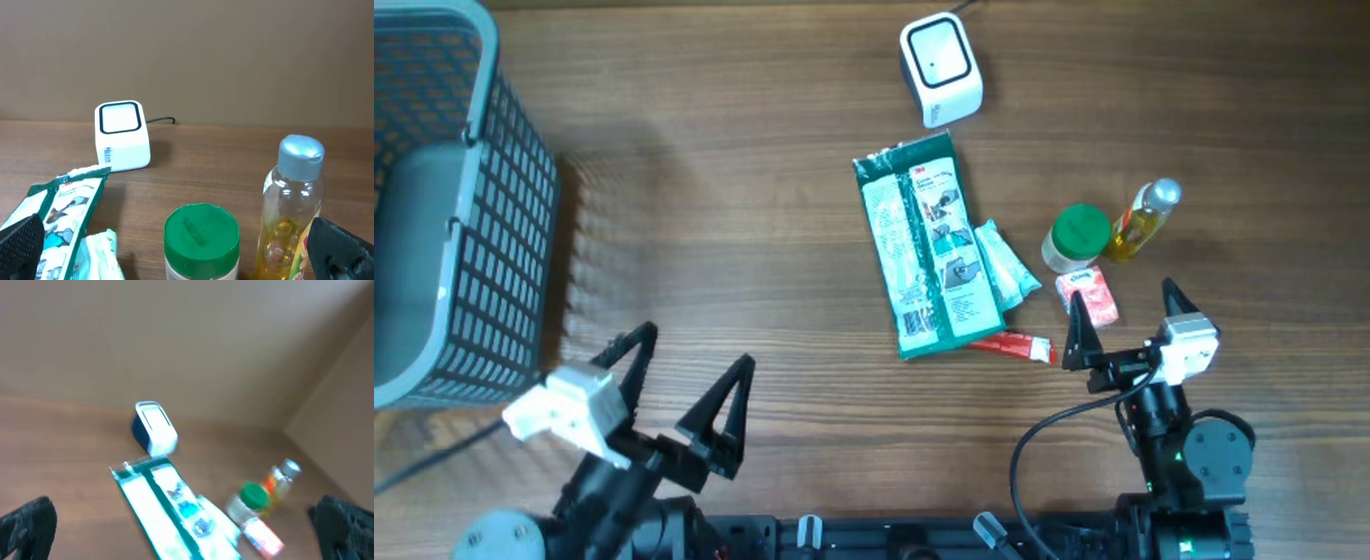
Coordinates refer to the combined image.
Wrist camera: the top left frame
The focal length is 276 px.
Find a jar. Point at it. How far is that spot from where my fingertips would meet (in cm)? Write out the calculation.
Where the fingertips would meet: pixel (175, 230), depth ≈ 9.5 cm
Jar: pixel (200, 240), depth ≈ 22.1 cm
Ahead = object depth - fingertip depth = 22.1 - 9.5 = 12.6 cm
Right of the fingertips ≈ 2.0 cm
Down from the fingertips ≈ 5.5 cm
Distance = √(ahead² + right² + down²) = √(12.6² + 2.0² + 5.5²) = 13.9 cm
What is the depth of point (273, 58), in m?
0.546
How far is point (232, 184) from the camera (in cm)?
42.4
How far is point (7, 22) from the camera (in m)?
0.602
